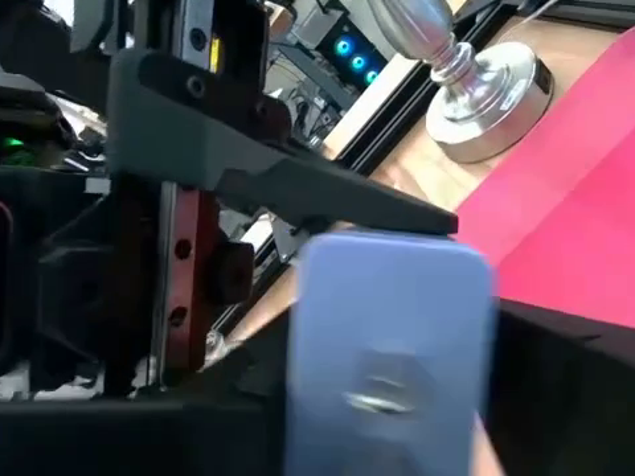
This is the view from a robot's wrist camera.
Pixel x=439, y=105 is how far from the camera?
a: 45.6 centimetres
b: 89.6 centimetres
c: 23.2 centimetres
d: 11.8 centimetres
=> a: 45.6 centimetres
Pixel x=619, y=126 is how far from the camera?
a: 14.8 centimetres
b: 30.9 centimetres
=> b: 30.9 centimetres
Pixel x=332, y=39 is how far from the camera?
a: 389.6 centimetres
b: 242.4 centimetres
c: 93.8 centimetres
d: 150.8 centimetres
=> b: 242.4 centimetres
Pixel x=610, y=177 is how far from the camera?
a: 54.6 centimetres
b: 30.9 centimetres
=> b: 30.9 centimetres
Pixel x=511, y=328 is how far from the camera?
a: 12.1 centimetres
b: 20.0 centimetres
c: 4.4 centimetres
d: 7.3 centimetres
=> d: 7.3 centimetres
